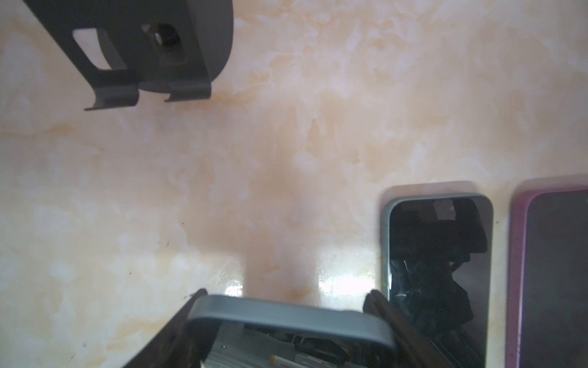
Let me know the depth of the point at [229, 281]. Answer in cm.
14 centimetres
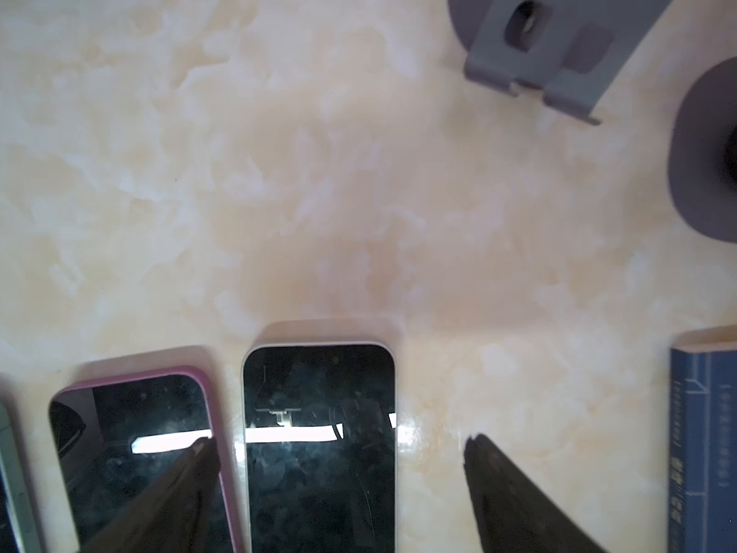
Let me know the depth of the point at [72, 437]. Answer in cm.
13 centimetres
